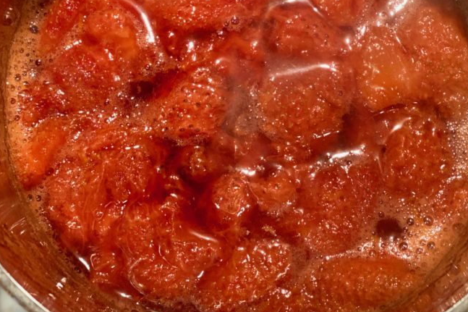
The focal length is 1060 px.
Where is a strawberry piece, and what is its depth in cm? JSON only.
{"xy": [442, 57], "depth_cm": 30.3}
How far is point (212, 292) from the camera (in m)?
0.292
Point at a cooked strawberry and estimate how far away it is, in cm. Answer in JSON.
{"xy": [243, 276], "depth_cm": 29.1}
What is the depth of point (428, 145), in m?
0.299
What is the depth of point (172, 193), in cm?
29.7
